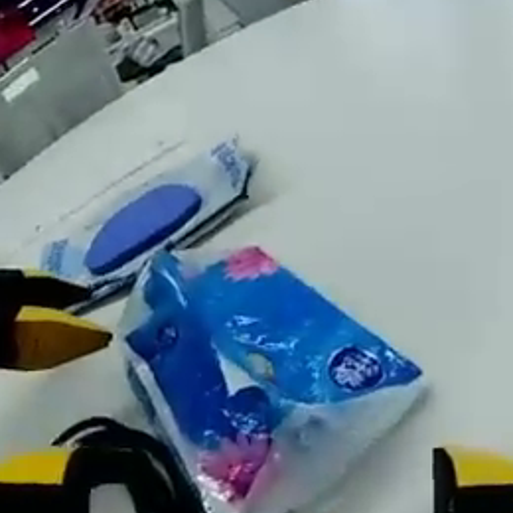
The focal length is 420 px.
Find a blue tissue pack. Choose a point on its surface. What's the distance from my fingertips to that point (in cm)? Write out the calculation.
Where the fingertips would meet: pixel (285, 434), depth ≈ 12.8 cm
Blue tissue pack: pixel (202, 342), depth ≈ 18.0 cm
Ahead = object depth - fingertip depth = 18.0 - 12.8 = 5.2 cm
Right of the fingertips ≈ -3.2 cm
Down from the fingertips ≈ -2.1 cm
Distance = √(ahead² + right² + down²) = √(5.2² + (-3.2)² + (-2.1)²) = 6.5 cm
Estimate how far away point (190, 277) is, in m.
0.21
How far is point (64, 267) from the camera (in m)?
0.36
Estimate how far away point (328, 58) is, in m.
0.50
